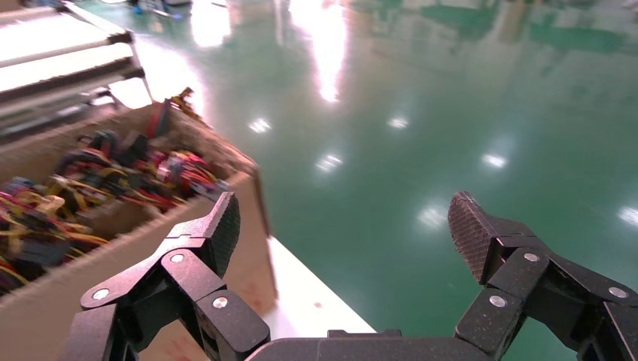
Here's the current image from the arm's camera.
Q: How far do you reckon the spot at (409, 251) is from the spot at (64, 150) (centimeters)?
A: 130.2 centimeters
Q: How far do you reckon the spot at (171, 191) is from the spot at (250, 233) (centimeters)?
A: 10.2 centimeters
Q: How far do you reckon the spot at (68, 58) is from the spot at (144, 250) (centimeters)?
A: 105.8 centimeters
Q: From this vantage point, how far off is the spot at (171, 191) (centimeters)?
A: 35.6 centimeters
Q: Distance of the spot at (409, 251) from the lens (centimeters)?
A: 145.3 centimeters
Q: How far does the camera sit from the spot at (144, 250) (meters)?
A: 0.298 meters
